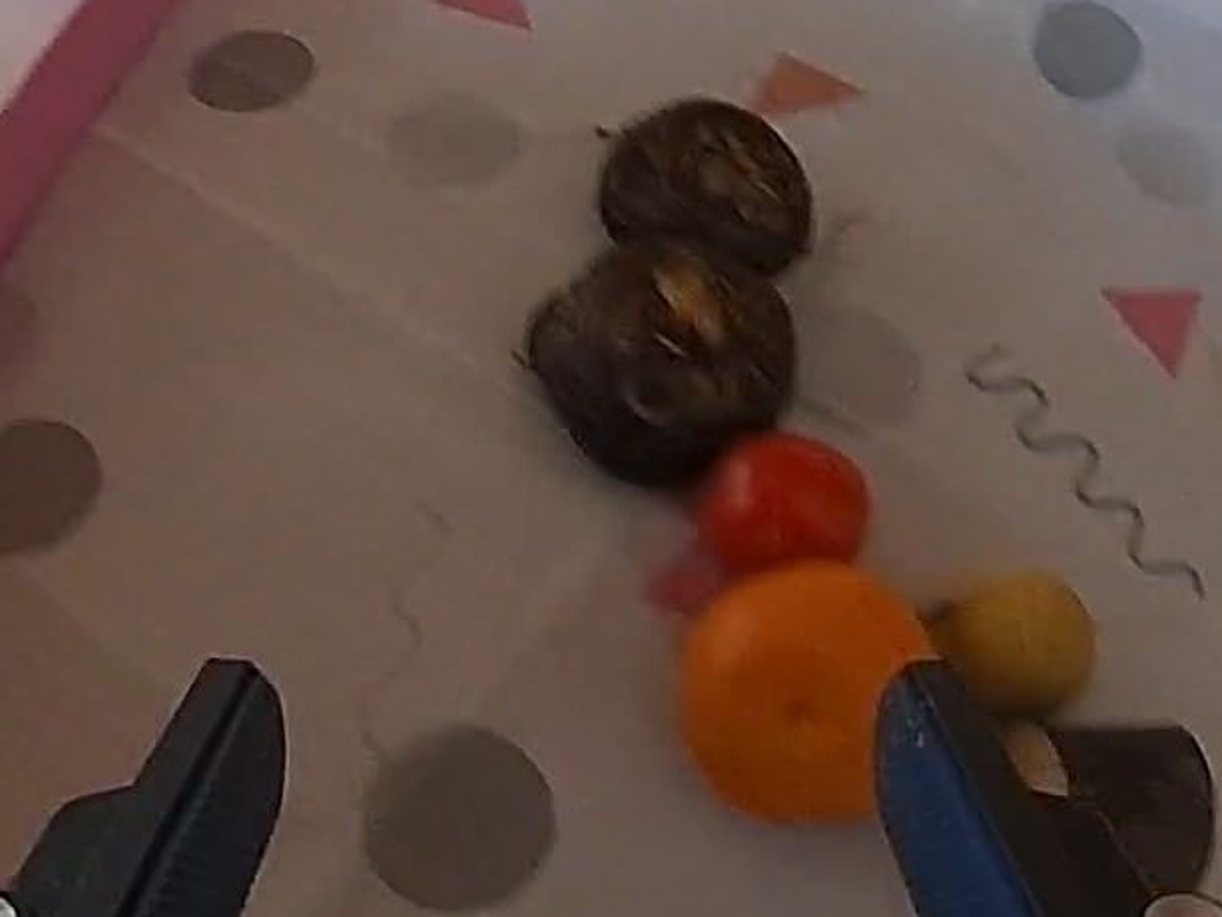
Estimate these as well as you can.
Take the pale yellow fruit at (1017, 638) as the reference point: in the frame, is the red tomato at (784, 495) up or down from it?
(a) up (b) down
(a)
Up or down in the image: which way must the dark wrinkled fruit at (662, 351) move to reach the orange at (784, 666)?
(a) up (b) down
(b)
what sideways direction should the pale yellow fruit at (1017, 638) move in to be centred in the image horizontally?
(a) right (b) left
(b)
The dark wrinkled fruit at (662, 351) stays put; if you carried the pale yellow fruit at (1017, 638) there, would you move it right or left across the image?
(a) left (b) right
(a)
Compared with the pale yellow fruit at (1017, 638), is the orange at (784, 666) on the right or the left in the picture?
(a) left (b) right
(a)
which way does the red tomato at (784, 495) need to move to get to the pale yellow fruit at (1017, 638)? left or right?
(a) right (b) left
(a)
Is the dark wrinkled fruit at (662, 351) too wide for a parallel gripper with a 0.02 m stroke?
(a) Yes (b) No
(a)
